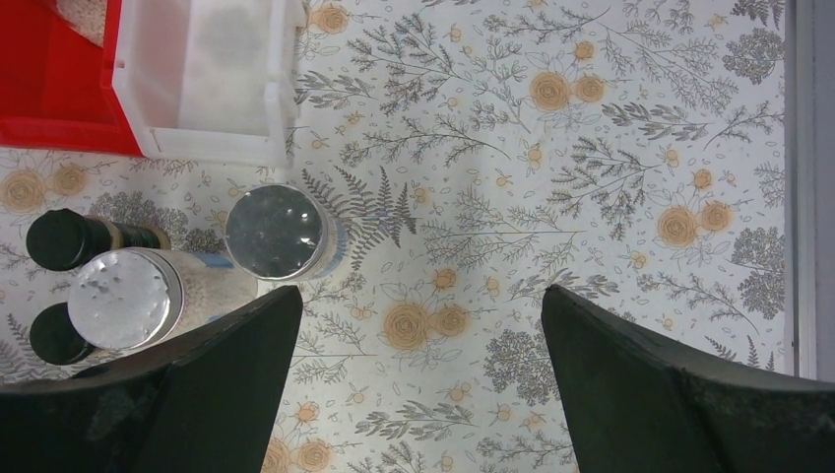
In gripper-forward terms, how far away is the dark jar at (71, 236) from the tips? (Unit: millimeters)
98 millimeters
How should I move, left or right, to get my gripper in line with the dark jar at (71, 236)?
left
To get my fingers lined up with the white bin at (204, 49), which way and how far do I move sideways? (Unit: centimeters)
20.4 centimeters to the left
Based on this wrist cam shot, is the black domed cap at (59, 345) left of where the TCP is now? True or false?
true
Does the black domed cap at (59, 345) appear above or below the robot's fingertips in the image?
below
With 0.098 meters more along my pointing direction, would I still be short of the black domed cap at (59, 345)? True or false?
false
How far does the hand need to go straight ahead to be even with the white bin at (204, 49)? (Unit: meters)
0.310 meters
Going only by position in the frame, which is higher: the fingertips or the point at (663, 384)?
the fingertips
